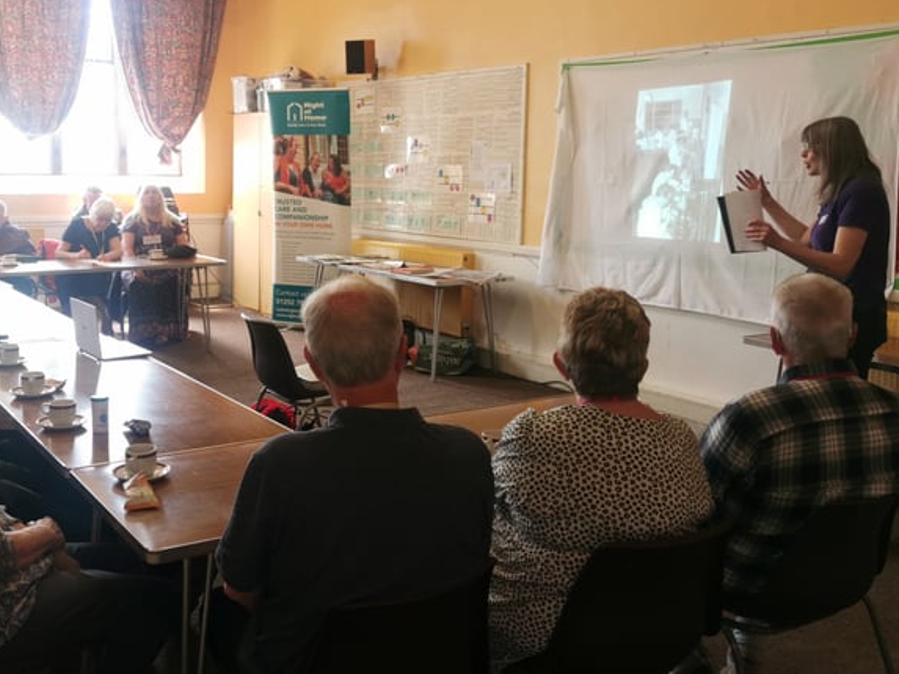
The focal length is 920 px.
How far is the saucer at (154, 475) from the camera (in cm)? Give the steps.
Edges: (112, 473), (171, 470)
Real span ≈ 14.3 cm
Span in pixels = sqrt((171 - 112)^2 + (473 - 470)^2) = 59 px
Distance = focal length * real span / span in pixels = 920 * 14.3 / 59 = 223.0 cm
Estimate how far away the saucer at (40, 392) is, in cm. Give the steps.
Edges: (13, 396), (66, 383)
Real span ≈ 18.0 cm
Span in pixels = sqrt((66 - 13)^2 + (396 - 383)^2) = 55 px
Distance = focal length * real span / span in pixels = 920 * 18.0 / 55 = 301.1 cm
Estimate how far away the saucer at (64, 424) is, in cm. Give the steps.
Edges: (36, 424), (85, 423)
Real span ≈ 14.0 cm
Span in pixels = sqrt((85 - 36)^2 + (424 - 423)^2) = 49 px
Distance = focal length * real span / span in pixels = 920 * 14.0 / 49 = 262.9 cm
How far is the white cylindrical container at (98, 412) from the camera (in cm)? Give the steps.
Edges: (99, 395), (99, 433)
Real span ≈ 10.8 cm
Span in pixels = 433 - 395 = 38 px
Distance = focal length * real span / span in pixels = 920 * 10.8 / 38 = 261.5 cm
